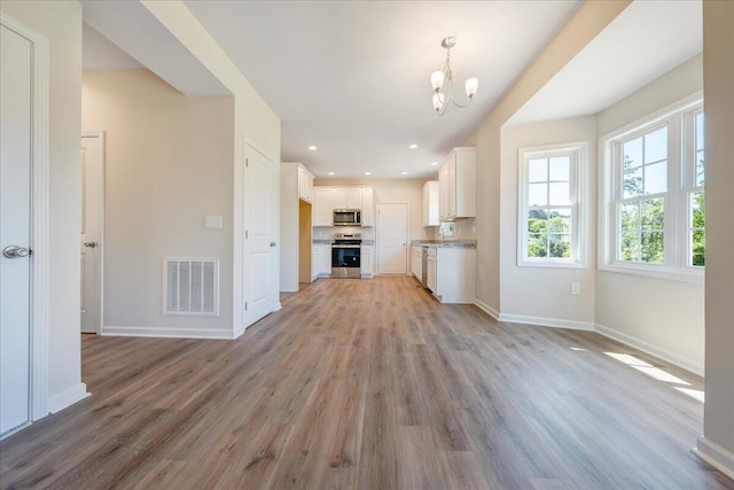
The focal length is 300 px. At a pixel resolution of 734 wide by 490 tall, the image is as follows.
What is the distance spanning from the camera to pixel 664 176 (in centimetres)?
251

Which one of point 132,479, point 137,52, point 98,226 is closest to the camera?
point 132,479

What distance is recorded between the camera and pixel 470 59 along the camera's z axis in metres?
2.67

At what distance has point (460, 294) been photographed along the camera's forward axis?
15.0 feet

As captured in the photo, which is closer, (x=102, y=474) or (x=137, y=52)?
(x=102, y=474)

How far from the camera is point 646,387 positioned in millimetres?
1930

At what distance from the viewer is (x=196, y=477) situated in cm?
116

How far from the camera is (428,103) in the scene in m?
3.52

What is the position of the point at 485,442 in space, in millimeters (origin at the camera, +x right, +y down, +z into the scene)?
(551, 916, 1383)

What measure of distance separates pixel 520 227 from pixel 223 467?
3455 millimetres

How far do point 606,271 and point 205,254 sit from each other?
403 cm

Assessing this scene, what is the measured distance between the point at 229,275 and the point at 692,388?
3.59 meters

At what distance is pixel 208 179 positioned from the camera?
2.87m

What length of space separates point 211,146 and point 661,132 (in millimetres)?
4011

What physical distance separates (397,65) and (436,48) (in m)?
0.39

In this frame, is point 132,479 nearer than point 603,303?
Yes

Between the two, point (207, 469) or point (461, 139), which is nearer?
point (207, 469)

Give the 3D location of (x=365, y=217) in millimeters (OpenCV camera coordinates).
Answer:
(-43, -685, 7410)

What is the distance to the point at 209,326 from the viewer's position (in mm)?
2881

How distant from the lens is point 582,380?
202 centimetres

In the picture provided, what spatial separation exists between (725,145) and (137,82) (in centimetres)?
421

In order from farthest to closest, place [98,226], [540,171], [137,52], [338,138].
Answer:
[338,138] → [540,171] → [98,226] → [137,52]

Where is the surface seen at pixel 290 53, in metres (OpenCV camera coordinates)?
(-0.66, -1.67, 2.59)
